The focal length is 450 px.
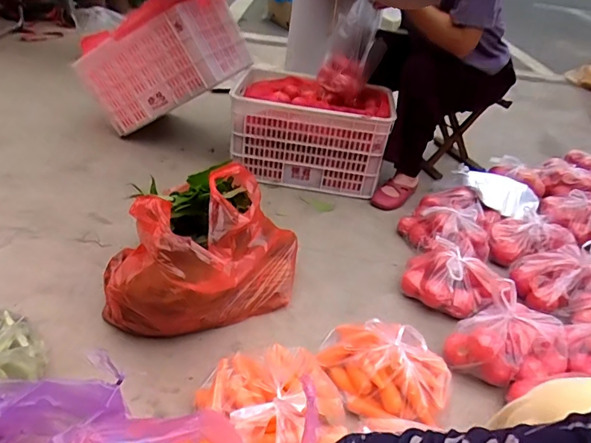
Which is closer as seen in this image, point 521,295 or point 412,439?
point 412,439

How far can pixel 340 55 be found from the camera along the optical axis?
4.272 feet

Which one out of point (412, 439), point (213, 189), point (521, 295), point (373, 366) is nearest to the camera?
point (412, 439)

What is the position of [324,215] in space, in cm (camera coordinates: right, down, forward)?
(8.8, -1.9, 136.7)

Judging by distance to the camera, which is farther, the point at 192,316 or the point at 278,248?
the point at 278,248

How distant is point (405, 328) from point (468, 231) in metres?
0.419

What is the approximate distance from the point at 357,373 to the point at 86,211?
0.906 meters

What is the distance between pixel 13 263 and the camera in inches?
43.15

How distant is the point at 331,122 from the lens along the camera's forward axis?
1.325 m

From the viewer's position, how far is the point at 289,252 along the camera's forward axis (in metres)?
1.117

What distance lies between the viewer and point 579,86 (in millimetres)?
1925

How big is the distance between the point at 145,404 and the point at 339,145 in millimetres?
890

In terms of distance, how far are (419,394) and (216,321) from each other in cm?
43.7

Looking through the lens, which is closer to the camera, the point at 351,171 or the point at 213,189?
the point at 213,189

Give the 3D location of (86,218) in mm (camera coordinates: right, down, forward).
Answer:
(-595, -10, 1276)

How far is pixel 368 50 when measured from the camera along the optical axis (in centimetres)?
128.8

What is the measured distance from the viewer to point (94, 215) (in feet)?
4.216

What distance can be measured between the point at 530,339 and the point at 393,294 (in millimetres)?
323

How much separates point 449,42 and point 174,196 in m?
0.814

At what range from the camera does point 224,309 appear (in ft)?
3.185

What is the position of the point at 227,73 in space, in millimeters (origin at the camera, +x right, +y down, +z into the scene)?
(-223, -488, 1474)

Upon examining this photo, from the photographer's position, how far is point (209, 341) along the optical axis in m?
0.971

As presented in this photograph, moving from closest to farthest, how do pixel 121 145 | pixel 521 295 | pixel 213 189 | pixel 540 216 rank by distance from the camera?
pixel 213 189, pixel 521 295, pixel 540 216, pixel 121 145
